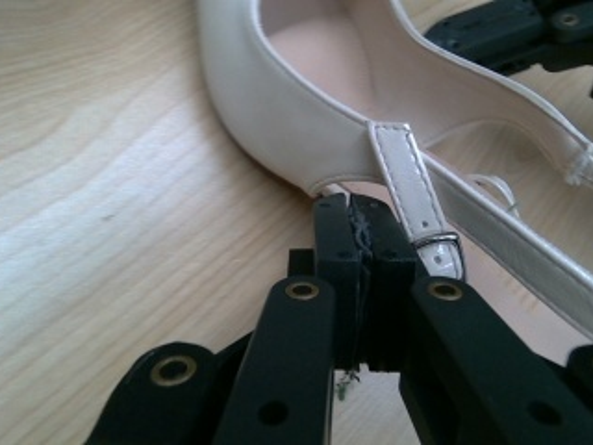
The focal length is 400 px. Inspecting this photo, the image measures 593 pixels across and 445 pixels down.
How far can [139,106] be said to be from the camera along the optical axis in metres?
0.145

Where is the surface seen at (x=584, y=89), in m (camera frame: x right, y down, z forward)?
(0.206, -0.095, 0.279)

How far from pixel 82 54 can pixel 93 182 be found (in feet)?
0.153

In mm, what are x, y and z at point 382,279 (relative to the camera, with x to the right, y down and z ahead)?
(17, 11, 81)

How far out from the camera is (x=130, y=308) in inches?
5.05

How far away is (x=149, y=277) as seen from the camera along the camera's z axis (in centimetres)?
13.3

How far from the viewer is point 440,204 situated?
10.7 centimetres

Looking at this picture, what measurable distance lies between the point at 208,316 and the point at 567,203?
0.225m

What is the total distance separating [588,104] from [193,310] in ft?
0.988

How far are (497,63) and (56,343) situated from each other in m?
0.179

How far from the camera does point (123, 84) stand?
144mm

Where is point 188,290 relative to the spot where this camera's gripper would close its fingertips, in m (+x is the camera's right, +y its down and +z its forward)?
(-0.049, 0.015, 0.024)

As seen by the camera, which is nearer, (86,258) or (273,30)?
(86,258)

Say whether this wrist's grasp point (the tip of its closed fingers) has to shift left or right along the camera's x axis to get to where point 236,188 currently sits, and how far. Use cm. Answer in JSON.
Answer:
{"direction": "left", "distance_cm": 3.5}

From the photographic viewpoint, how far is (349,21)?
0.181m

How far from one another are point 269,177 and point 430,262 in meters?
0.084

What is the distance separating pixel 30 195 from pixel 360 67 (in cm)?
13.9

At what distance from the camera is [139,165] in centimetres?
14.0

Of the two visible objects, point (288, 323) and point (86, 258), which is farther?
point (86, 258)

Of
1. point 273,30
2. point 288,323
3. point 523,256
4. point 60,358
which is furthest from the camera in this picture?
point 273,30

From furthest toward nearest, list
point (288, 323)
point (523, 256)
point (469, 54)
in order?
1. point (469, 54)
2. point (523, 256)
3. point (288, 323)

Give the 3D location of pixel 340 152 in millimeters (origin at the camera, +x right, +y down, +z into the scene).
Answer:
(13, -21, 119)

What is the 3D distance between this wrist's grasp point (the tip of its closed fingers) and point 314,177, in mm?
32

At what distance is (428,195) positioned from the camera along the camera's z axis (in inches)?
3.84

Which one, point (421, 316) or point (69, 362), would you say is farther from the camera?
point (69, 362)

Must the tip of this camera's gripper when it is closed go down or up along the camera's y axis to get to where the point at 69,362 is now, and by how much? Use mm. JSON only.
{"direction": "down", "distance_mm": 33}

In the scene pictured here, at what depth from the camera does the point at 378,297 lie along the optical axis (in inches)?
3.24
